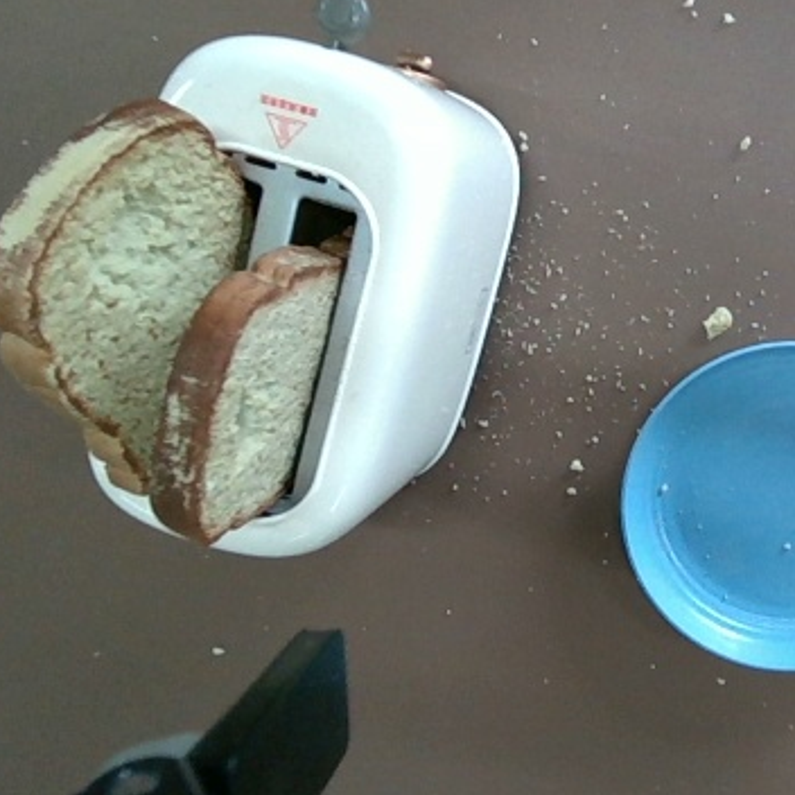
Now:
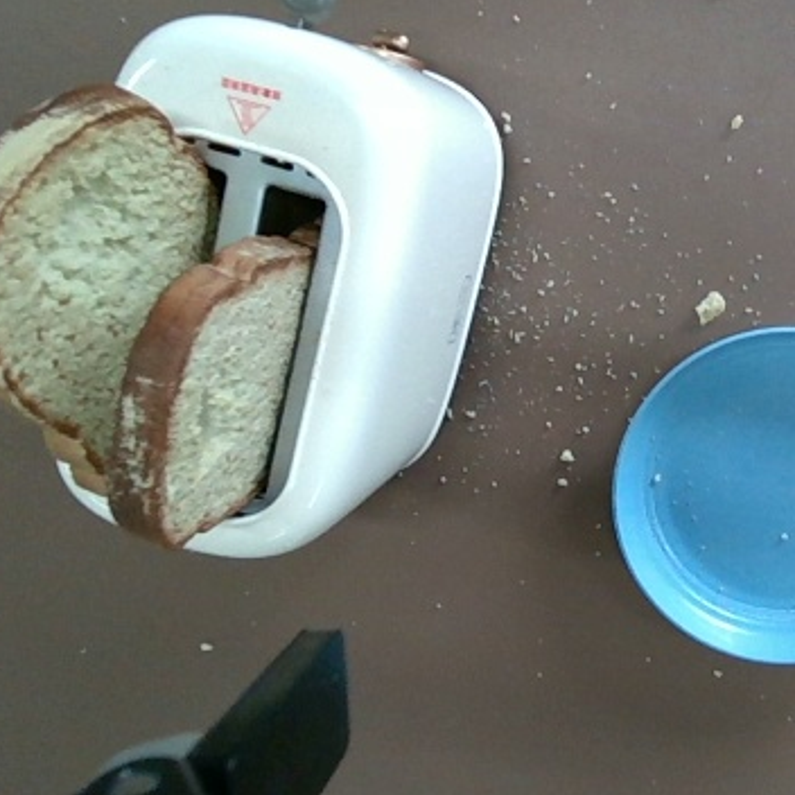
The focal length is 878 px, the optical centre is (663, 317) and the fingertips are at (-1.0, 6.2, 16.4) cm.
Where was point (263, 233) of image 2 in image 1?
[295, 243]
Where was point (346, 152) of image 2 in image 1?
[378, 167]
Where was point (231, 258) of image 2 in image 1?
[269, 266]
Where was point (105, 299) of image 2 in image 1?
[147, 303]
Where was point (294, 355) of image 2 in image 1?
[323, 361]
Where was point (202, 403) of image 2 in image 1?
[240, 403]
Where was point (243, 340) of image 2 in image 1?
[278, 344]
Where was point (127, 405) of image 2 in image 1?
[172, 403]
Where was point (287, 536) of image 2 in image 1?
[310, 536]
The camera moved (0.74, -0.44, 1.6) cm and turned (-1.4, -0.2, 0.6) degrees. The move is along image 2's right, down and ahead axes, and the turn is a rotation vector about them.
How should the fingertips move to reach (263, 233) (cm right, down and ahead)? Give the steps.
Match in image 1: (295, 243)
Lens distortion: small
Without the rotation = (295, 243) rotated by (1.4, 0.2, -0.6) degrees = (297, 225)
Shift in x = 297 - 263 = 34 px
Pixels from centre = 297 - 663 = -366 px
Depth = (focal length · move right - pixels from centre · move ahead) / shift = (878 · 0.74 - (-366) · 1.6) / 34 = (649.72 - (-585.6)) / 34 = 1235.32 / 34 = 36.3 cm
Right of the camera ≈ -16.7 cm
Down from the camera ≈ -3.5 cm
Offset = (right, down, depth) - fingertips = (-16.7, -3.5, 36.3) - (-1.0, 6.2, 16.4) = (-15.7, -9.7, 19.9) cm
Between the fingers? no
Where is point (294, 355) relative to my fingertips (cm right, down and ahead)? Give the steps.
Match in image 1: (323, 361)
Lens distortion: small
Without the rotation = (323, 361) rotated by (1.4, 0.2, -0.6) degrees = (327, 343)
Shift in x = 327 - 294 = 33 px
Pixels from centre = 327 - 663 = -336 px
Depth = (focal length · move right - pixels from centre · move ahead) / shift = (878 · 0.74 - (-336) · 1.6) / 33 = (649.72 - (-537.6)) / 33 = 1187.32 / 33 = 36.0 cm
Right of the camera = (x - centre x) · depth / focal length = (294 - 663) · 36.0 / 878 = -15.1 cm
Down from the camera = (y - centre y) · depth / focal length = (355 - 317) · 36.0 / 878 = 1.6 cm
Offset = (right, down, depth) - fingertips = (-15.1, 1.6, 36.0) - (-1.0, 6.2, 16.4) = (-14.1, -4.6, 19.6) cm
Between the fingers? no
